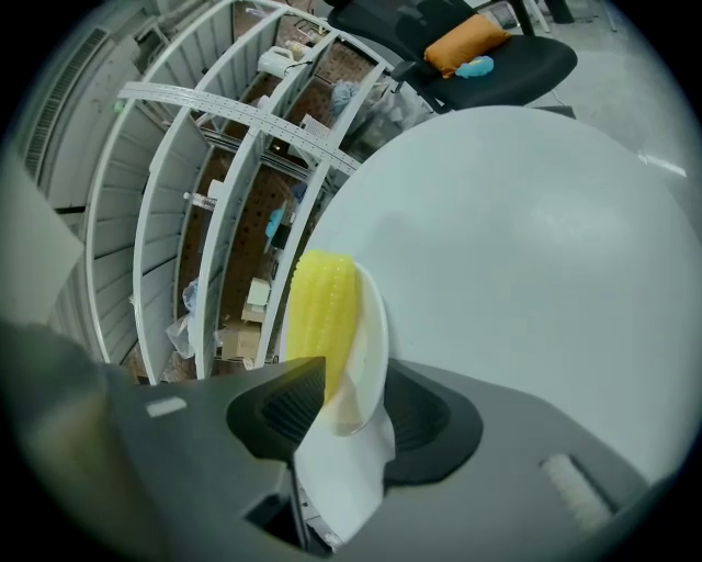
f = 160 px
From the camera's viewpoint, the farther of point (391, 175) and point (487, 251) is point (391, 175).
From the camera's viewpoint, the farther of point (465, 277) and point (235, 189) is point (235, 189).
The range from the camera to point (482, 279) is 0.075 m.
